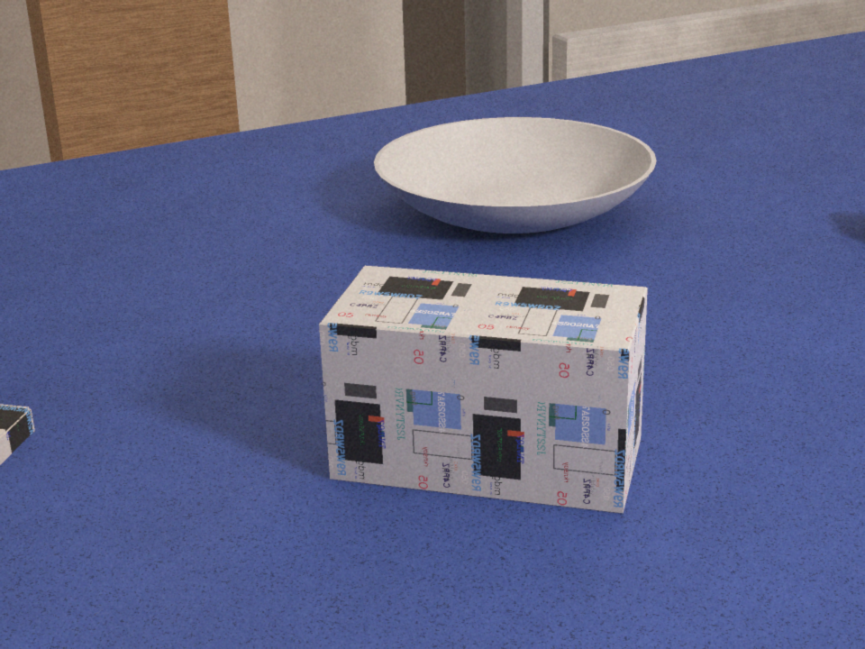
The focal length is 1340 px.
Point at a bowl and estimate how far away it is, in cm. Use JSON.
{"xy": [514, 172], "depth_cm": 93.2}
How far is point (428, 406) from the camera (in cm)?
55.7
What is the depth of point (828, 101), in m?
1.09
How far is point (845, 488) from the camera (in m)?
0.57
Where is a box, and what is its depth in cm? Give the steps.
Pixel: (486, 386)
Opposite edges: (471, 495), (488, 275)
Size in the image = √((488 - 471)² + (495 - 275)²) = 221 px
True size ≈ 9.7 cm
Distance from the camera = focal length × true size / size in the image = 1340 × 9.7 / 221 = 58.8 cm
